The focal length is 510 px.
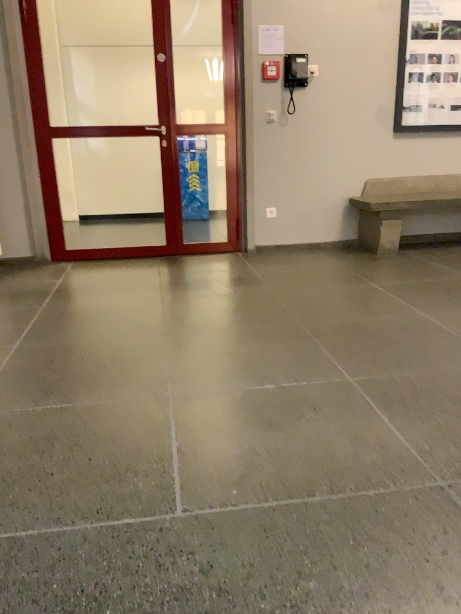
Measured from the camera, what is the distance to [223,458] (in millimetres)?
1561

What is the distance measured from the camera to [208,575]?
44.4 inches

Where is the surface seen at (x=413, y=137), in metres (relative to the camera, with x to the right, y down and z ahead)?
(1.61, -1.43, 4.47)

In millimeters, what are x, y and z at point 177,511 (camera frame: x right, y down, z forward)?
(-135, 550, 1333)

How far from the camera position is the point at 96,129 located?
13.9 ft

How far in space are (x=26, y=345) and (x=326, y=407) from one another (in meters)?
1.54

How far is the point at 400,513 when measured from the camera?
1.31 metres

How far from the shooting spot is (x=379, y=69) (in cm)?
432

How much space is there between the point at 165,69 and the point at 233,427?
3.38 m

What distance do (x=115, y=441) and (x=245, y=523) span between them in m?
0.56

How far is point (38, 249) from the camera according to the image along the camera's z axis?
14.3 feet

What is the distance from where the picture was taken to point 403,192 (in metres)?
4.30

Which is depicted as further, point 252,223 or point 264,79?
point 252,223

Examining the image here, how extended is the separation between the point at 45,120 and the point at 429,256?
10.8ft

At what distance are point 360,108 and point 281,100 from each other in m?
0.70

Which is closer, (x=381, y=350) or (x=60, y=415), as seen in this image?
(x=60, y=415)

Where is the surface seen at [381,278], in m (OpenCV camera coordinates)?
(1.07, -0.16, 3.60)

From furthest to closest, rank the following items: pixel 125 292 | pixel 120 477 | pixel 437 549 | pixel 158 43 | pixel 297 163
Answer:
pixel 297 163 > pixel 158 43 > pixel 125 292 > pixel 120 477 > pixel 437 549

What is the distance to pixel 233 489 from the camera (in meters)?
1.41

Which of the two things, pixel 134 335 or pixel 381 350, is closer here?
pixel 381 350

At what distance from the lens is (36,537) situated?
1.25 m

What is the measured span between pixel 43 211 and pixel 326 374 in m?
3.05

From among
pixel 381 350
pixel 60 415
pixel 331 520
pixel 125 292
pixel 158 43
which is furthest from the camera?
pixel 158 43
